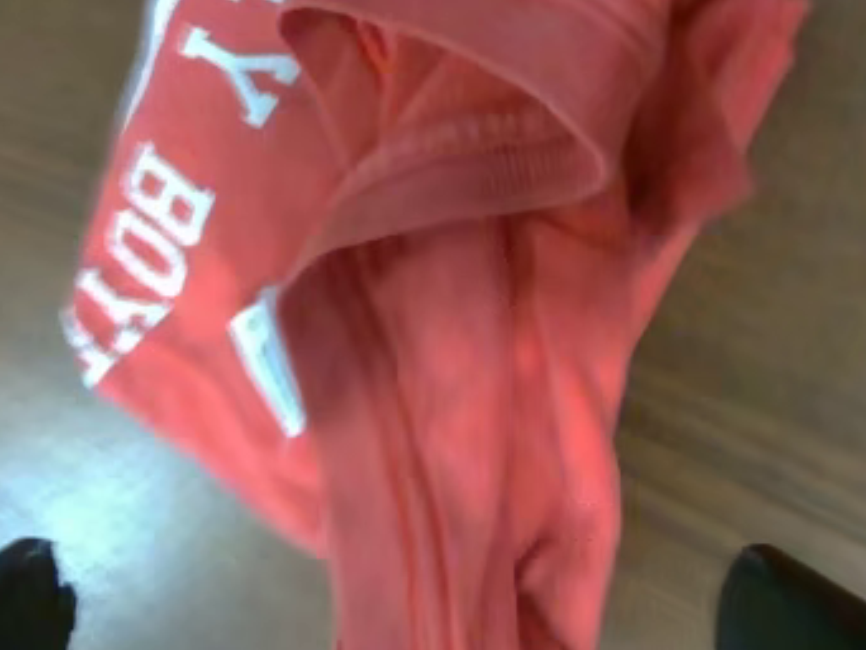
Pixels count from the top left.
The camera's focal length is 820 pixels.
How far must the arm move sideways so the gripper is aligned with the lettered red cloth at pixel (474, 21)?
0.6 inches to the right
Tool frame: the lettered red cloth's up/down offset from the tool axis?
2.0 inches up
How far ahead of the fingertips, along the gripper's axis, is the lettered red cloth?
3.8 inches
